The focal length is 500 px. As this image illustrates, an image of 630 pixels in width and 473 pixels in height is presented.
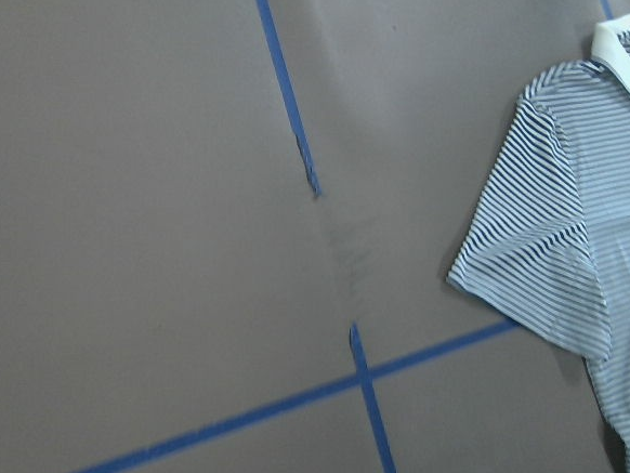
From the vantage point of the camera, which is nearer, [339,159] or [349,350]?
[349,350]

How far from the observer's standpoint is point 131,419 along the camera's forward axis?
343 millimetres

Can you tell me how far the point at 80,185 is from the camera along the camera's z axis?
0.360 m

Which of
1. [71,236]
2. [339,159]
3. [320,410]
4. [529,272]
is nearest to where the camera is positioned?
[71,236]

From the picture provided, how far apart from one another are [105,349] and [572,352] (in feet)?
1.326

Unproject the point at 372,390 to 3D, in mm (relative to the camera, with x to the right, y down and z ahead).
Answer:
(46, 123, 401)

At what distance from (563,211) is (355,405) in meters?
0.282

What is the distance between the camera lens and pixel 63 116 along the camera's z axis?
365 millimetres

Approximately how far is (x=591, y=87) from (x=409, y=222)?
0.277m

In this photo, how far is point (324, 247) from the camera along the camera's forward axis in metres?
0.411

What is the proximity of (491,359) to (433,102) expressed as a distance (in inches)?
9.40

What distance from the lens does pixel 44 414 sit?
32.8 cm

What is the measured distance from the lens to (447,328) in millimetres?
433

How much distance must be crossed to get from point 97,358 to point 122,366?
17 mm

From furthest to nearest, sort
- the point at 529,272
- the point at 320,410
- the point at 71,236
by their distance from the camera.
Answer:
1. the point at 529,272
2. the point at 320,410
3. the point at 71,236

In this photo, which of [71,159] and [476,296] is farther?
[476,296]

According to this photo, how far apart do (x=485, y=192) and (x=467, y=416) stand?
0.656 feet

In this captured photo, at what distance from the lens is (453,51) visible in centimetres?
49.0

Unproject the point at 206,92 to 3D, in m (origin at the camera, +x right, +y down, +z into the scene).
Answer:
(-0.087, -0.115, 0.403)

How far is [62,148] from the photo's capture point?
14.20 inches

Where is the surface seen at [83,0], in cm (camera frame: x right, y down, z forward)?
(-17.8, -18.2, 38.5)

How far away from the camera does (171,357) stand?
0.358 metres

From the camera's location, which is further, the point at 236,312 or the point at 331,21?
the point at 331,21
